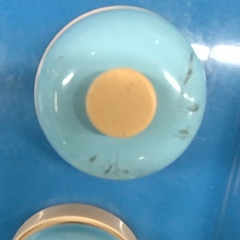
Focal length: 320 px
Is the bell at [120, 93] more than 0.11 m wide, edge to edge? No.
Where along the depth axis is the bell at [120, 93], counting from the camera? 88 mm.
